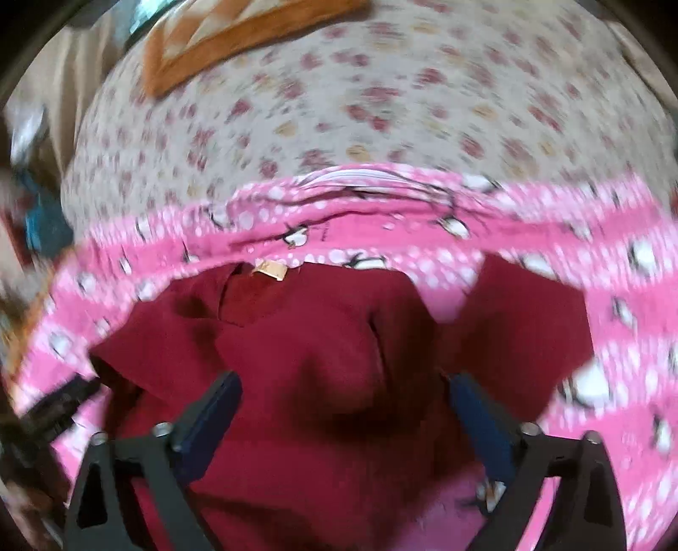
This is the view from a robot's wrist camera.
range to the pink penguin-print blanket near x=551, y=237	9.1 in.
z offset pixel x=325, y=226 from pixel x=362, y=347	4.8 in.
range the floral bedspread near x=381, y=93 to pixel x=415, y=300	10.1 in.
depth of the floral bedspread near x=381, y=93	9.5 in.
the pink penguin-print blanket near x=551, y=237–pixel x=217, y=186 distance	17.5 in.
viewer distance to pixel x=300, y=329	8.0 in.
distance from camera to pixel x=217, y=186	12.5 in.
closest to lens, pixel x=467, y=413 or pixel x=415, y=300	Pixel x=467, y=413.
